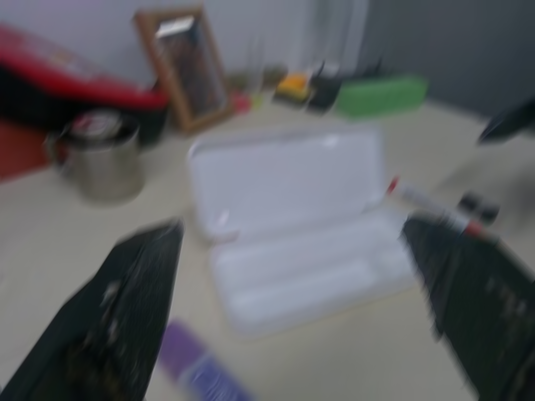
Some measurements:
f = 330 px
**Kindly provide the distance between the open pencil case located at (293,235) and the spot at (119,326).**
About 0.276 metres.

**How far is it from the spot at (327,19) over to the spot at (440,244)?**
Just about 0.816 metres.

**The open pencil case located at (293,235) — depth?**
The camera is 0.331 metres from the open pencil case located at (293,235).

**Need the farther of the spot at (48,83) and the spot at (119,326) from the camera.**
The spot at (48,83), by depth.

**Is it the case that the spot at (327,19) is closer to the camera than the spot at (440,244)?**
No

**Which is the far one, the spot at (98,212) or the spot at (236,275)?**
Looks like the spot at (98,212).

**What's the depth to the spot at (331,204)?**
Depth: 0.347 metres.

